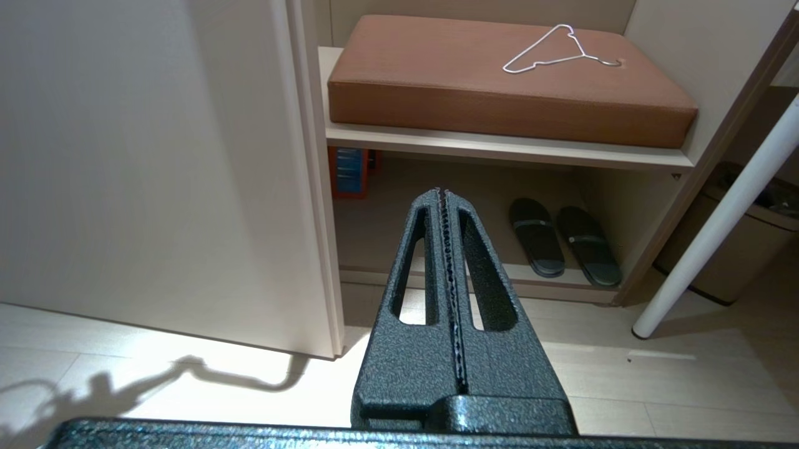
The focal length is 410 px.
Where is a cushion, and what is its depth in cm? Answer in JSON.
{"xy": [499, 81], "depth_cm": 75.8}
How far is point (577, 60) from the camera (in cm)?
84.9
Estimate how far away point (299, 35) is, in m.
0.448
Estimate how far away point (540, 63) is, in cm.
82.7
